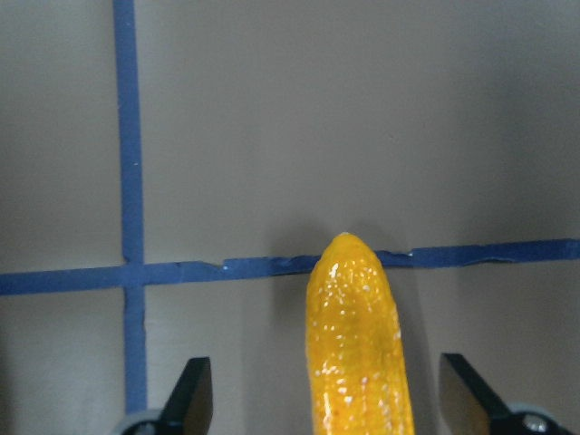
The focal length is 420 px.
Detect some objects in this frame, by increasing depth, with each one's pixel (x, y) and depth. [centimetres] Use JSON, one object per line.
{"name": "yellow corn cob", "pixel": [359, 383], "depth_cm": 15.9}
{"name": "blue tape", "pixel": [129, 275], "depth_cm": 19.1}
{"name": "blue tape", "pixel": [136, 229], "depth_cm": 19.3}

